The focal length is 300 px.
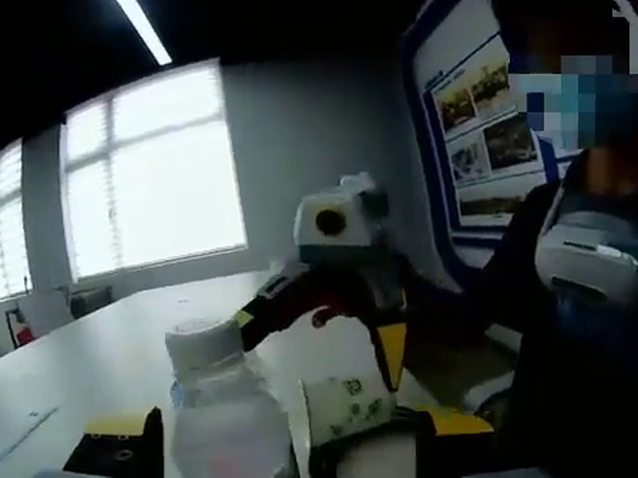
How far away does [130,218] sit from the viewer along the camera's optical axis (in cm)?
225.6

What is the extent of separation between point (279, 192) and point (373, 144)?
0.900m

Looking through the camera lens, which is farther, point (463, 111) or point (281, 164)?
point (281, 164)

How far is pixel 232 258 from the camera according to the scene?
7.672 ft

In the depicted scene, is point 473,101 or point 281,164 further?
point 281,164

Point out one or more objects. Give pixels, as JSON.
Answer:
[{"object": "white table", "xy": [32, 387]}, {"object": "clear water bottle", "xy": [235, 458]}]

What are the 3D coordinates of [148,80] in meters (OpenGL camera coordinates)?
(-1.555, 1.562, -2.237)

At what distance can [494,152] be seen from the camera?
1.551 metres

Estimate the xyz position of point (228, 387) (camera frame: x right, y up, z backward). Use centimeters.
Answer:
(-3.5, -5.8, -10.5)

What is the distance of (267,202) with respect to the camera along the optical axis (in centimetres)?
236.9

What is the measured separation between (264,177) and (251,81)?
0.900m

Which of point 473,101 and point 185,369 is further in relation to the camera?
point 473,101

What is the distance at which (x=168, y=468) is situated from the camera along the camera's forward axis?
0.671 ft

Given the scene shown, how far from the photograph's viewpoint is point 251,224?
2358 millimetres

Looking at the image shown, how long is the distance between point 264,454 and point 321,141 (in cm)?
248.1

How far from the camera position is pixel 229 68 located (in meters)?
2.315

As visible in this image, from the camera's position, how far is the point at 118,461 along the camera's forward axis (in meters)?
0.052

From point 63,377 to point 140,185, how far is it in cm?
224.2
